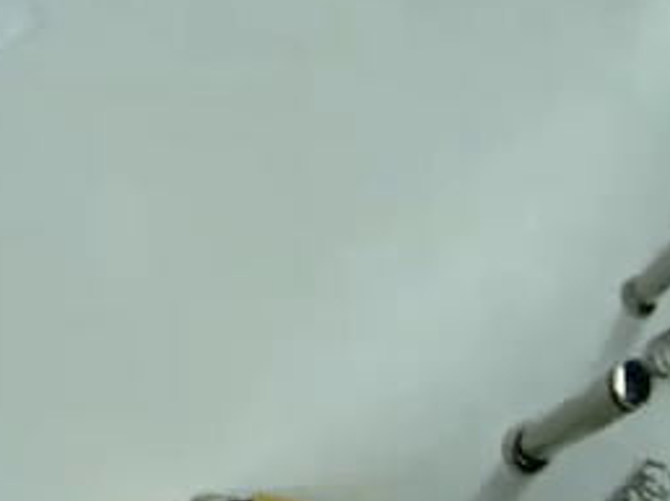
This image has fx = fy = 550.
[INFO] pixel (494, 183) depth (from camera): 21.3 centimetres
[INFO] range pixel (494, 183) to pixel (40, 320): 17.5 centimetres
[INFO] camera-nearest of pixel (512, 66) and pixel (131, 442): pixel (131, 442)
